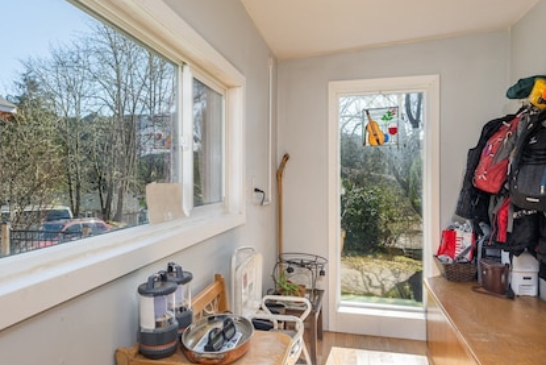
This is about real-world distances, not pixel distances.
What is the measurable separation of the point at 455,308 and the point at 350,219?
49.5 inches

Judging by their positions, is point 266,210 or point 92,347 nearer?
point 92,347

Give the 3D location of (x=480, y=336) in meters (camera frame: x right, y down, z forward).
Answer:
(1.01, 0.76, 1.99)

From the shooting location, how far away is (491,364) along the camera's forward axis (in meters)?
1.71

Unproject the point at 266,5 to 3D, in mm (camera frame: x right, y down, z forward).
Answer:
(-57, -1160, 2435)

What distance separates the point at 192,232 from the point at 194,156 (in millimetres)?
467

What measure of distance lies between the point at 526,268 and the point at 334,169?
1508mm

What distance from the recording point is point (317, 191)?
3473 millimetres

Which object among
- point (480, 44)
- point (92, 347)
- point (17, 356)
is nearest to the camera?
point (17, 356)

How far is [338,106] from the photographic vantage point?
11.4ft

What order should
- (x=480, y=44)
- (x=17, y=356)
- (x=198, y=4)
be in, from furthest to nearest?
(x=480, y=44), (x=198, y=4), (x=17, y=356)

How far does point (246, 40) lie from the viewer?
8.16 ft

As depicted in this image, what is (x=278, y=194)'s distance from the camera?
3458 mm

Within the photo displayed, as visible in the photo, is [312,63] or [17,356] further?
[312,63]

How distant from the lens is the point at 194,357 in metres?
1.02

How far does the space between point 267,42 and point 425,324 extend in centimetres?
268

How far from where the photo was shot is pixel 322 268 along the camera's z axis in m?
3.37

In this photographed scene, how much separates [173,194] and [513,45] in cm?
288

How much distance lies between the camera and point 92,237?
108 centimetres

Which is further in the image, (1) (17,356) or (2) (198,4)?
(2) (198,4)

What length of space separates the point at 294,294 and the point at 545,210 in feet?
5.27

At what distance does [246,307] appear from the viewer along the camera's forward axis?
2.09m

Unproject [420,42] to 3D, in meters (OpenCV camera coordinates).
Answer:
(1.20, -1.17, 3.28)
